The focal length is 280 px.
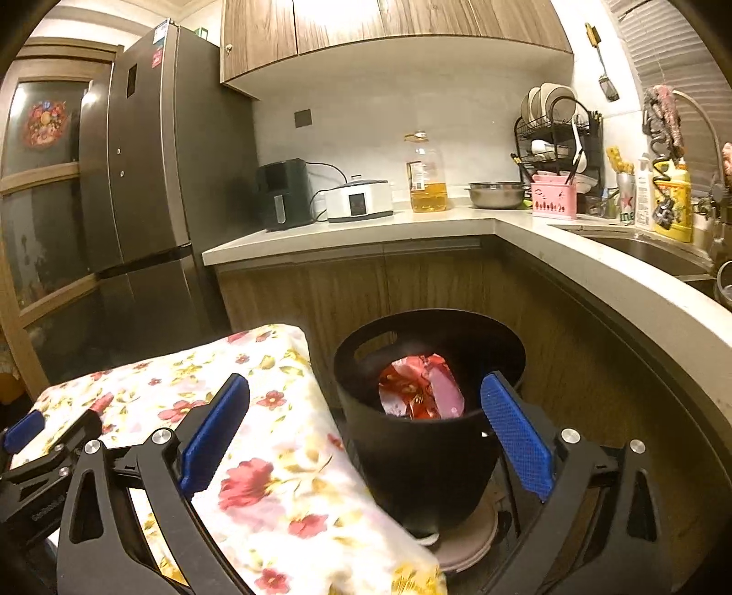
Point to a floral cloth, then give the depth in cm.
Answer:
(284, 481), 23.6 cm

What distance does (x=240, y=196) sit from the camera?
114.0 cm

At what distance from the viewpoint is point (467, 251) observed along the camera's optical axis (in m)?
0.797

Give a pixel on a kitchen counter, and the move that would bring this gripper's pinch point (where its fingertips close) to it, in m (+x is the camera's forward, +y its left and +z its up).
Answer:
(458, 224), offset (0.625, -0.266, 0.251)

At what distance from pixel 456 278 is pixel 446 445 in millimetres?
678

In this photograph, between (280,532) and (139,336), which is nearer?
(280,532)

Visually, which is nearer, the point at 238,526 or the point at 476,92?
the point at 238,526

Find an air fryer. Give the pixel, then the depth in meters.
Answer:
[284,194], 1.105 meters

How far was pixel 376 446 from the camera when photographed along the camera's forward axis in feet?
0.816

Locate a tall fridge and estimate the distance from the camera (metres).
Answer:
(151, 146), 0.642 metres

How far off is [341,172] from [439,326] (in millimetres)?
1090

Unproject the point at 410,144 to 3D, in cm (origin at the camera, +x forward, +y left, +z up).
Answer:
(102.4, -18.8, 63.2)

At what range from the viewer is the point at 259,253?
2.852ft

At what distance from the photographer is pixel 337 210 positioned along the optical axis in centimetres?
104.6

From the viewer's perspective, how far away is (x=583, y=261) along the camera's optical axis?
30.6 cm

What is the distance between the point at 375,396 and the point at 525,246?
433 millimetres

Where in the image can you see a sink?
[650,249]

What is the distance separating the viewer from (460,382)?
40.8 cm

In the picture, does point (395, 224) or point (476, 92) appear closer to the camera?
point (395, 224)

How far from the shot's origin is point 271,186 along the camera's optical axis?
1097 mm

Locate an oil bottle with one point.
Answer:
[426, 178]

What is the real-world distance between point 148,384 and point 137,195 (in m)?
0.736

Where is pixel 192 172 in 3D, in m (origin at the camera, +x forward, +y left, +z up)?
(0.812, 0.621, 0.461)
